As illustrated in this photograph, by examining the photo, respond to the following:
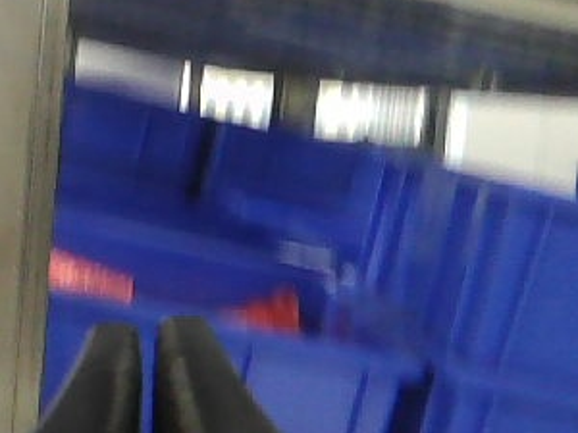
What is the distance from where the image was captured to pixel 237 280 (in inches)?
43.52

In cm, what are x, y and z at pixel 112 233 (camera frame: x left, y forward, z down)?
(19.6, 105.4, 2.0)

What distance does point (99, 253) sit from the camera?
1.07 meters

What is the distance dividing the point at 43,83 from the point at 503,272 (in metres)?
0.40

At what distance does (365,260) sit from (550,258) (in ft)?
0.82

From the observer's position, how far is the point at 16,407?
63.1cm

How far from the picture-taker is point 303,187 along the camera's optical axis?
1.16 metres

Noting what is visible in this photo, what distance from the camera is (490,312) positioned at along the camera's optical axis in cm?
80.0

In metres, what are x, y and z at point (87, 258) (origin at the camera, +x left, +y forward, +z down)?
(0.227, 1.069, 0.049)

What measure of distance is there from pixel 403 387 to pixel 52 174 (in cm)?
38.0

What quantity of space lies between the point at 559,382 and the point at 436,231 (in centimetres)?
15.7

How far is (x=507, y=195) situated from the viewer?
0.78 metres

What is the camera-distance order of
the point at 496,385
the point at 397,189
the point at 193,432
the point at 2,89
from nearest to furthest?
the point at 193,432
the point at 2,89
the point at 496,385
the point at 397,189

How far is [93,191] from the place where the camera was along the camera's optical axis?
3.933 feet

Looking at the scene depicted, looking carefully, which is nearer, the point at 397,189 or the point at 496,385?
the point at 496,385

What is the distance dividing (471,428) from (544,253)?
0.501 feet

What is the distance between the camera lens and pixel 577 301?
0.81 metres

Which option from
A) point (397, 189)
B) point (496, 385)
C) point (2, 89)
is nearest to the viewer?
point (2, 89)

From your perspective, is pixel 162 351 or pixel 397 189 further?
pixel 397 189

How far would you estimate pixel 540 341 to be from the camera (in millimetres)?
810

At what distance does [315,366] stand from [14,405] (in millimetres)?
274

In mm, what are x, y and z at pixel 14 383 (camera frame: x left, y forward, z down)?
(182, 627, 113)
